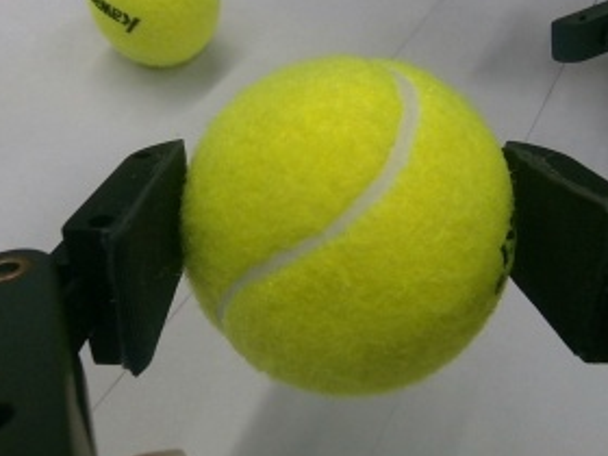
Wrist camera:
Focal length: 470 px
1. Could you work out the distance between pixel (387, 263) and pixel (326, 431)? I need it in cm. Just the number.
11.6
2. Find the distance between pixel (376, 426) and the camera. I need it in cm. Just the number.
17.5
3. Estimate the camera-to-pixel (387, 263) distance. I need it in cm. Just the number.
7.9
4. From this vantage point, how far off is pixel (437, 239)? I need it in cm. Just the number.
8.0
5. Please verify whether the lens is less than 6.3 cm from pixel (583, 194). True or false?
False
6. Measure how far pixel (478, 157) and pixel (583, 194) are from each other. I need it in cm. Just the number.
1.9
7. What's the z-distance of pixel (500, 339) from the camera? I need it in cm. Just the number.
19.8
